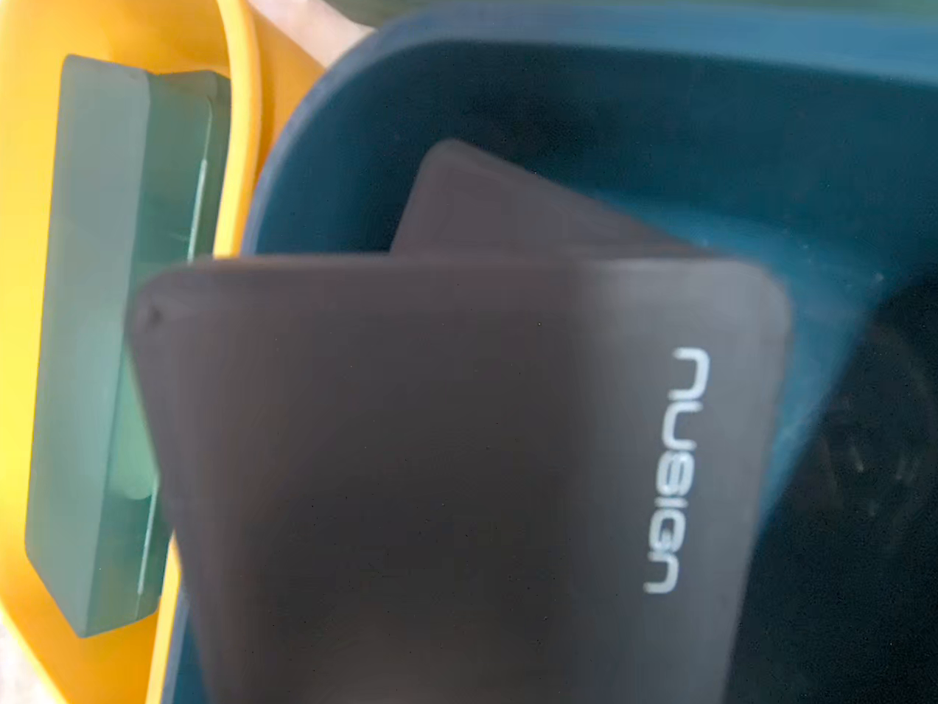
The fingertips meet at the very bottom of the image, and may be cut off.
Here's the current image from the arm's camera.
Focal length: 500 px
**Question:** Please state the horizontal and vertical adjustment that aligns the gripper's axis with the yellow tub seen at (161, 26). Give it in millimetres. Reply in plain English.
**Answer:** The move is 111mm to the left and 125mm up.

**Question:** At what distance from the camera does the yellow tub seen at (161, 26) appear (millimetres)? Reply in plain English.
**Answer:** 183mm or so.

